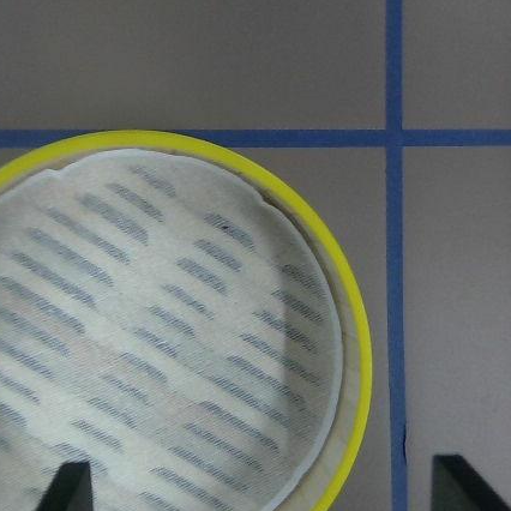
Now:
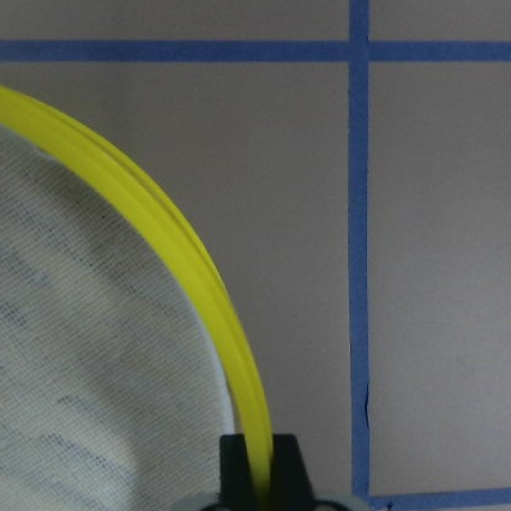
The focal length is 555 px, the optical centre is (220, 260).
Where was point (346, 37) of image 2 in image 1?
[384, 127]
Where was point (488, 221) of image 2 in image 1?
[504, 280]
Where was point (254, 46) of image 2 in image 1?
[307, 133]
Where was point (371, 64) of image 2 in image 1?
[404, 148]
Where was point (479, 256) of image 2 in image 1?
[496, 310]
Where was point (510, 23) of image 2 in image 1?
out of view
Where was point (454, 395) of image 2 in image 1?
[479, 432]
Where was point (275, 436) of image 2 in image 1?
on the gripper
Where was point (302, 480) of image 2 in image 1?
on the gripper
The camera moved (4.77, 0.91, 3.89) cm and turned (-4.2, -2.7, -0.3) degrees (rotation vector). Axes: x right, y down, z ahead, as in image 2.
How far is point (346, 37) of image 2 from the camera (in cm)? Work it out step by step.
Same point in image 1: (384, 127)
Lens distortion: small
With the camera's turn undone = (384, 127) rotated by (4.2, 2.7, 0.3) degrees = (417, 82)
Shift in x = 417 - 346 = 71 px
Pixels from centre = 417 - 220 = 197 px
Depth = (focal length * move right - pixels from centre * move ahead) / shift = (555 * 4.77 - 197 * 3.89) / 71 = (2647.35 - 766.33) / 71 = 1881.02 / 71 = 26.5 cm
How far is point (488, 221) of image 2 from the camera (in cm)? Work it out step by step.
Same point in image 1: (504, 280)
Lens distortion: small
With the camera's turn undone = (504, 280) rotated by (4.2, 2.7, 0.3) degrees = (538, 241)
Shift in x = 538 - 488 = 50 px
Pixels from centre = 538 - 220 = 318 px
Depth = (focal length * move right - pixels from centre * move ahead) / shift = (555 * 4.77 - 318 * 3.89) / 50 = (2647.35 - 1237.02) / 50 = 1410.33 / 50 = 28.2 cm
